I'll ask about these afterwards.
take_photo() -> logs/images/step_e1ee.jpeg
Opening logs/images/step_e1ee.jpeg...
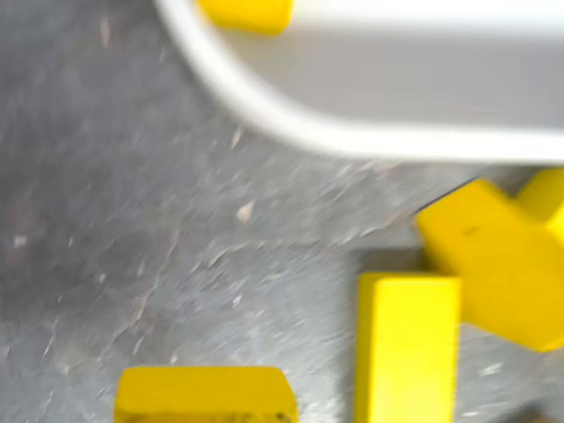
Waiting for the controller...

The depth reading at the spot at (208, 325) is 0.17 m.
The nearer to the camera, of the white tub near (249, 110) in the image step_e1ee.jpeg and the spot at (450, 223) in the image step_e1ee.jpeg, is the white tub near (249, 110) in the image step_e1ee.jpeg.
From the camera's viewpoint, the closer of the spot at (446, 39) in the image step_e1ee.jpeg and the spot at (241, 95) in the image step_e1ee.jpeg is the spot at (241, 95) in the image step_e1ee.jpeg.
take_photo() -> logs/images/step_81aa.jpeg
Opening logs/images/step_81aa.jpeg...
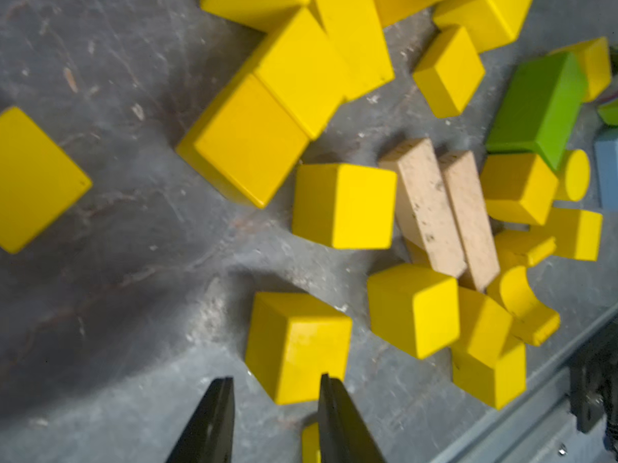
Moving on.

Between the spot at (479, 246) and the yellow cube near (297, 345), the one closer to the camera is the yellow cube near (297, 345).
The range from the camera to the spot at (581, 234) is 0.24 m.
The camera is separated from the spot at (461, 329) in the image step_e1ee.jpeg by 0.20 m.
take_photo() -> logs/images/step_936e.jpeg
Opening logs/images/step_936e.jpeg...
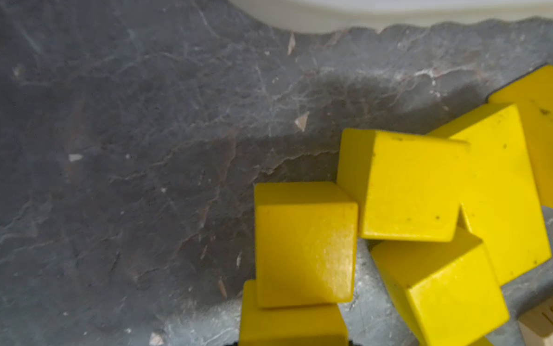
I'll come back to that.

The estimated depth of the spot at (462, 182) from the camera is 0.09 m.
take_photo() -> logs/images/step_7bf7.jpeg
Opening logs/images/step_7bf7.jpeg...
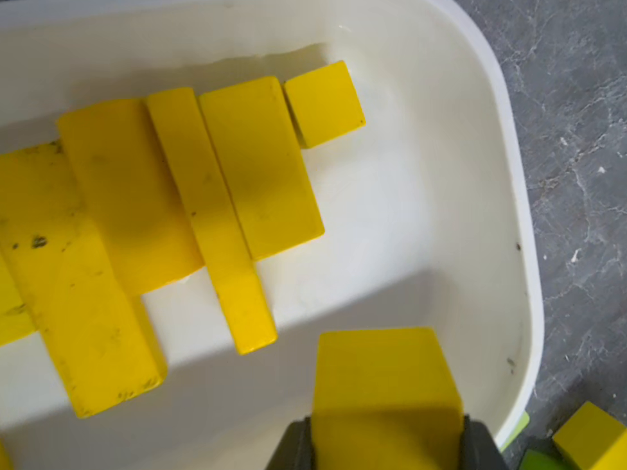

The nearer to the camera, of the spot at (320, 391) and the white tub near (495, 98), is the spot at (320, 391).
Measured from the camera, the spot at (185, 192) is 0.15 m away.
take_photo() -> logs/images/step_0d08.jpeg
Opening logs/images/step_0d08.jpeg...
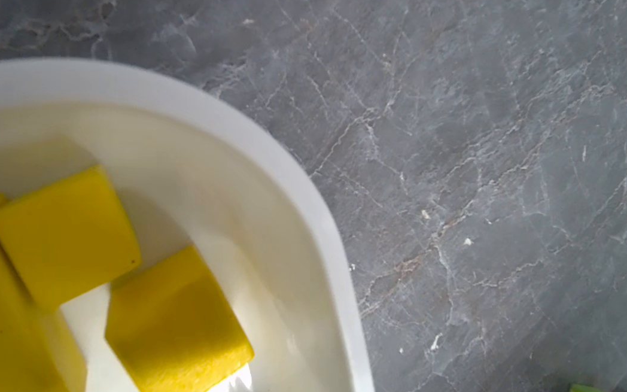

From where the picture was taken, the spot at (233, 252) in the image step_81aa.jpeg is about 0.13 m away.
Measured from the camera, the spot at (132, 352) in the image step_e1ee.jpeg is 0.16 m away.
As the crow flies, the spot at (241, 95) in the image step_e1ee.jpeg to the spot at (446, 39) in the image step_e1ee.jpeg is 0.11 m.
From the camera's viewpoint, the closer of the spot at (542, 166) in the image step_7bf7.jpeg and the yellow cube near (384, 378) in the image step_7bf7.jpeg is the yellow cube near (384, 378) in the image step_7bf7.jpeg.
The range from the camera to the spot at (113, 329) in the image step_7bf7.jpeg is 0.17 m.
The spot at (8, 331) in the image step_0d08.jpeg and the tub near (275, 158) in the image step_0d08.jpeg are 0.07 m apart.
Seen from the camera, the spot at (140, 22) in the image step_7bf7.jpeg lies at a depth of 0.12 m.
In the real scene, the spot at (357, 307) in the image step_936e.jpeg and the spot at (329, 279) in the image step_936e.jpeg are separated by 0.05 m, point to point.
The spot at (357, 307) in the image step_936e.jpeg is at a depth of 0.12 m.
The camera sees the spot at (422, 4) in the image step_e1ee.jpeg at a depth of 0.18 m.
